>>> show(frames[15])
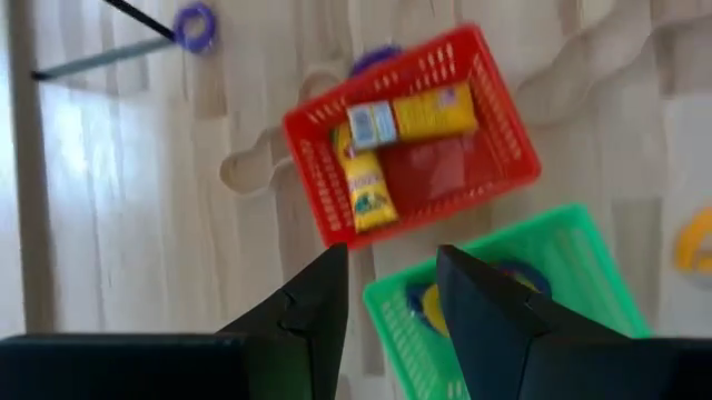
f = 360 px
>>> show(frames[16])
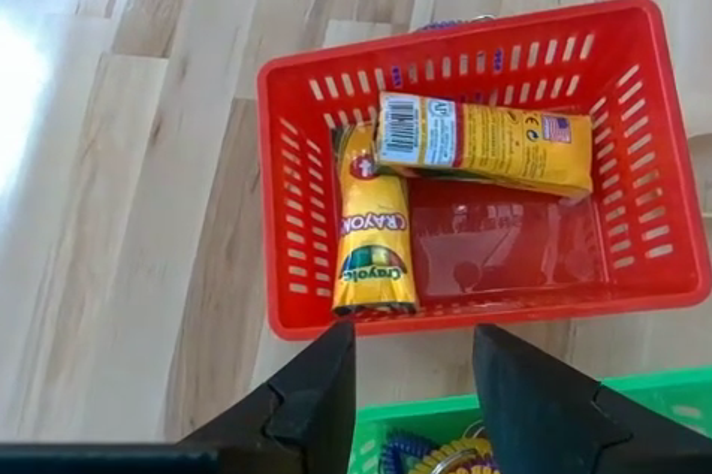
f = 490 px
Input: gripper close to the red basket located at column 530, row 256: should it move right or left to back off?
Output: left
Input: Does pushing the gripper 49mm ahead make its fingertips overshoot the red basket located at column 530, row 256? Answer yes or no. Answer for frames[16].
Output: no
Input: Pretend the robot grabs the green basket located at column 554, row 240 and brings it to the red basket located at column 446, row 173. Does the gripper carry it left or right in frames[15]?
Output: left
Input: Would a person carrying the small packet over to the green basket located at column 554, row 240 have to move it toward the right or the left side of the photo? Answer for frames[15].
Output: right
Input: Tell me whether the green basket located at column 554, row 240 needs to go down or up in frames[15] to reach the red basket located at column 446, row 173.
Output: up
